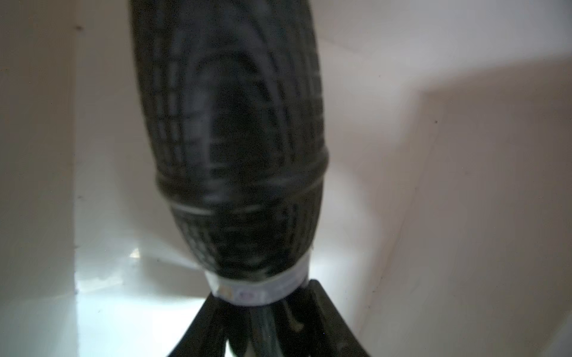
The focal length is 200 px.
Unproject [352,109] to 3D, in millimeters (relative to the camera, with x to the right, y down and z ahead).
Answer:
(39, -30, 96)

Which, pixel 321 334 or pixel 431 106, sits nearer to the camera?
pixel 321 334

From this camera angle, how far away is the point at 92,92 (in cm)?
6.3

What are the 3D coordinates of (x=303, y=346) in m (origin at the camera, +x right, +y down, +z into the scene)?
(0.012, 0.059, 0.074)

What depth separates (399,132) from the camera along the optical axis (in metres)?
0.105

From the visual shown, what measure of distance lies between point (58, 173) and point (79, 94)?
31 mm

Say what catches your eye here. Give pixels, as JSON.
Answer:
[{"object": "black mic", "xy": [228, 124]}]

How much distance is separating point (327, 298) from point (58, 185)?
0.110 metres

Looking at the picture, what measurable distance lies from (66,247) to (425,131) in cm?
17.6

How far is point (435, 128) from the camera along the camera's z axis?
10.6 centimetres

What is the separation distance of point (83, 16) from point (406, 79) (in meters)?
0.126

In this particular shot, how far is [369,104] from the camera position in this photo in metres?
0.096

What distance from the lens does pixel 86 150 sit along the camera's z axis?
0.220 ft

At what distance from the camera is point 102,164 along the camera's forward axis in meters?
0.071

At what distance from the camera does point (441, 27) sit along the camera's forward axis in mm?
65

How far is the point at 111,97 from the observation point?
0.210 ft
